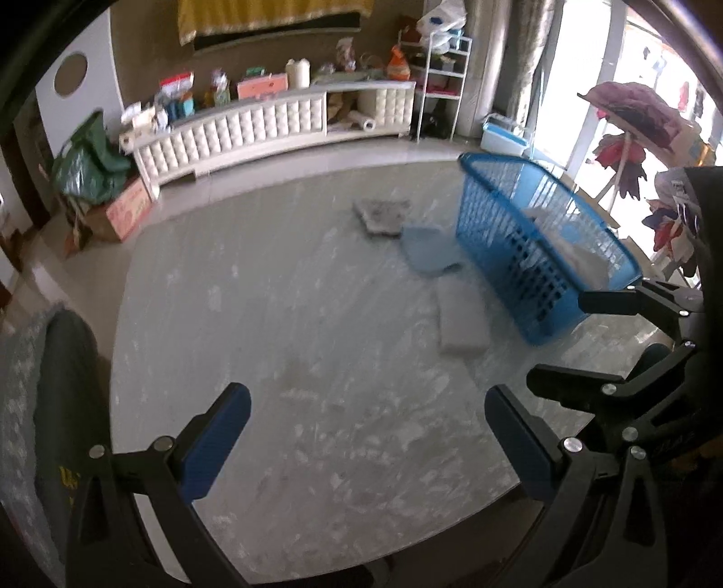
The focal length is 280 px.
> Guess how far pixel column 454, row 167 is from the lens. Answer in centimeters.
54.4cm
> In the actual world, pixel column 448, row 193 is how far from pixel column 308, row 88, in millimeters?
1196mm
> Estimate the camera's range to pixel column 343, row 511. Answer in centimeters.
19.1cm
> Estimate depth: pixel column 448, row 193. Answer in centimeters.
47.1cm
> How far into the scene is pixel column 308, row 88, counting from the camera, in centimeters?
110.3cm
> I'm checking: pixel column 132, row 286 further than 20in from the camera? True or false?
false
